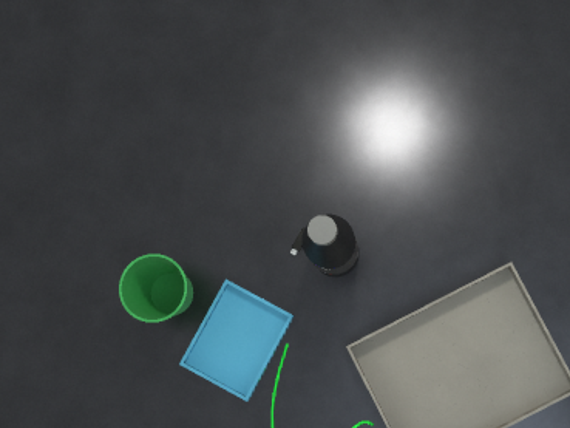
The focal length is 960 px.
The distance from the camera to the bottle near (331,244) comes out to 101.0 centimeters.
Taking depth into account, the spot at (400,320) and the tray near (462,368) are 10.0 centimeters apart.
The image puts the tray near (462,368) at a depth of 116.9 centimeters.
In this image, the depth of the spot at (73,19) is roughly 129.7 centimeters.
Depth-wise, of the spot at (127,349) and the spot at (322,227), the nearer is the spot at (322,227).
